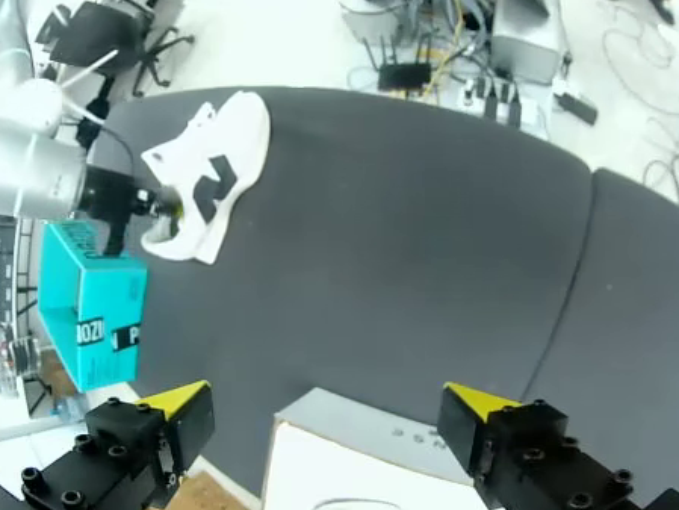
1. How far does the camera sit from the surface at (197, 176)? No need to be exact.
Roughly 0.42 meters.
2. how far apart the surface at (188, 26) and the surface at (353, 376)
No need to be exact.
Roughly 2.69 meters.
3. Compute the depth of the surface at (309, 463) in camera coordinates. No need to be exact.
Roughly 0.41 meters.
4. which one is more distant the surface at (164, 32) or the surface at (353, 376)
The surface at (164, 32).
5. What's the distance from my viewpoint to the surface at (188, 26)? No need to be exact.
Roughly 1.82 meters.
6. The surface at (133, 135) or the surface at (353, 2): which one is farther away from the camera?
The surface at (353, 2).
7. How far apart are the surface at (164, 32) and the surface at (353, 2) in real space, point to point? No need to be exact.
Roughly 1.96 meters.
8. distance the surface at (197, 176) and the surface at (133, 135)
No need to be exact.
Roughly 0.44 meters.
